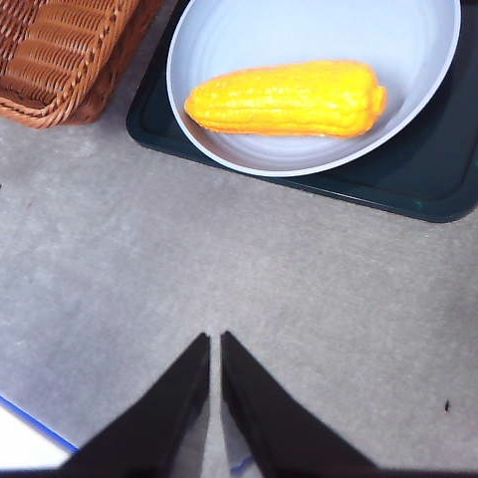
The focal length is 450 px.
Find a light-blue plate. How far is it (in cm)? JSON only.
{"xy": [215, 41], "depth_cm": 36.0}
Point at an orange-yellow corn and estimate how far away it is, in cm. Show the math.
Pixel: (285, 98)
Edges: (187, 98), (385, 98)
Size in the image = 385 − 187 = 198 px
Actual size ≈ 13.3 cm
Distance from the camera = focal length × actual size / size in the image = 450 × 13.3 / 198 = 30.2 cm
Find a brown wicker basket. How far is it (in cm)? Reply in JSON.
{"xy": [37, 60], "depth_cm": 43.5}
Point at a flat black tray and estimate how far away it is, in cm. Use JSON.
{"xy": [444, 149], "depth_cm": 28.1}
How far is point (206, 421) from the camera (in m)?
0.109
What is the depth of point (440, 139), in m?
0.284
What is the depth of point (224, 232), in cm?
32.5
